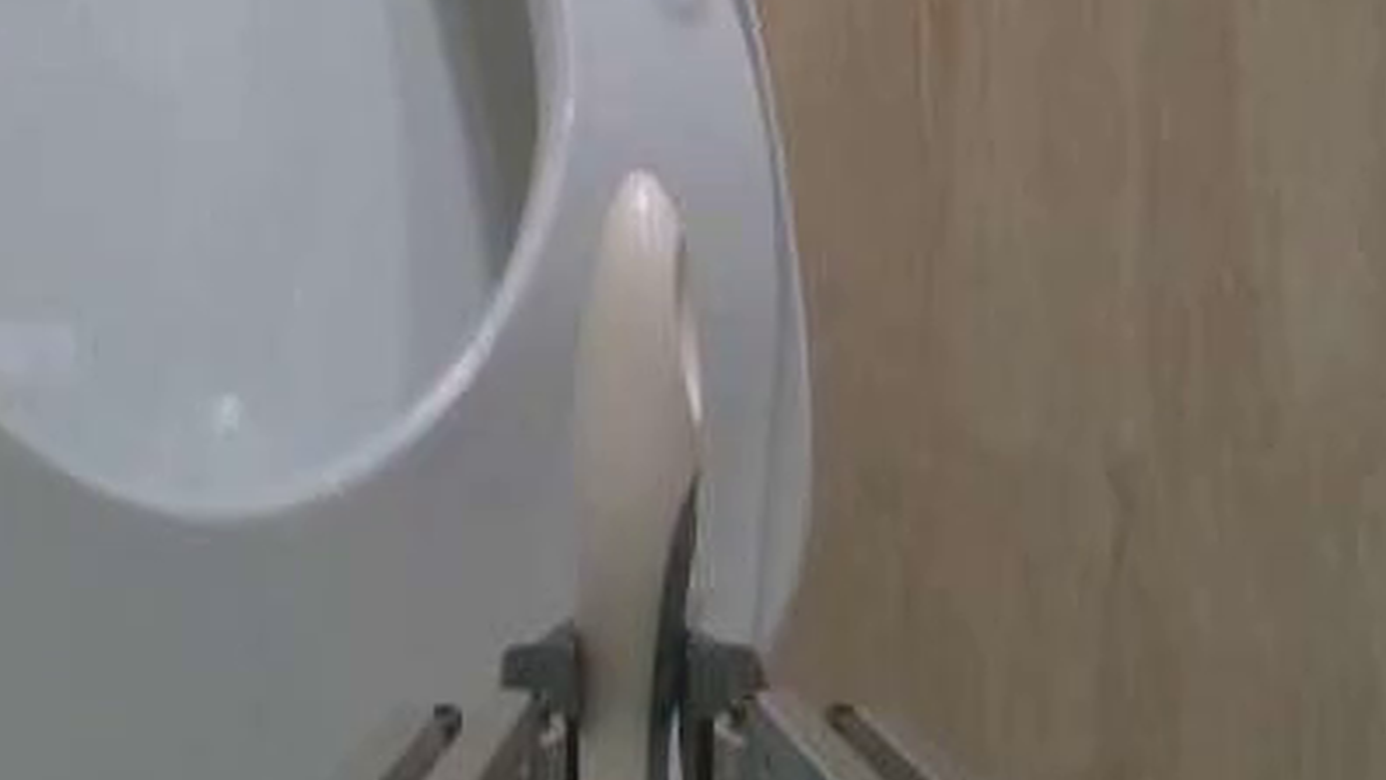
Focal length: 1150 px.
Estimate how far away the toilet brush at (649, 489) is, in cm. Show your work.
True size ≈ 2.0 cm
Edges: (575, 489), (698, 489)
Size in pixels = 698 - 575 = 123 px
Distance from the camera = focal length · true size / size in pixels = 1150 · 2.0 / 123 = 18.7 cm
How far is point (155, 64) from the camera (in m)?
0.318
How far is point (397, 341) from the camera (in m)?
0.349
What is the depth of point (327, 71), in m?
0.350
